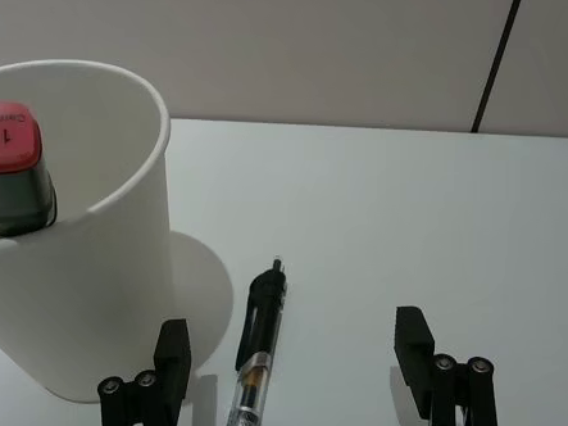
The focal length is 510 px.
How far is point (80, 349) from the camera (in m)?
0.17
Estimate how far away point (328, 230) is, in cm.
27.1
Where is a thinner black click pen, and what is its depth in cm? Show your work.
Pixel: (254, 353)
Endpoints: (239, 350), (273, 356)
Span in pixels = sqrt((273 - 239)^2 + (356 - 350)^2) = 35 px
Real span ≈ 1.5 cm
Distance from the camera = focal length * real span / span in pixels = 510 * 1.5 / 35 = 21.9 cm
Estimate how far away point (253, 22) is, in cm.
29.8
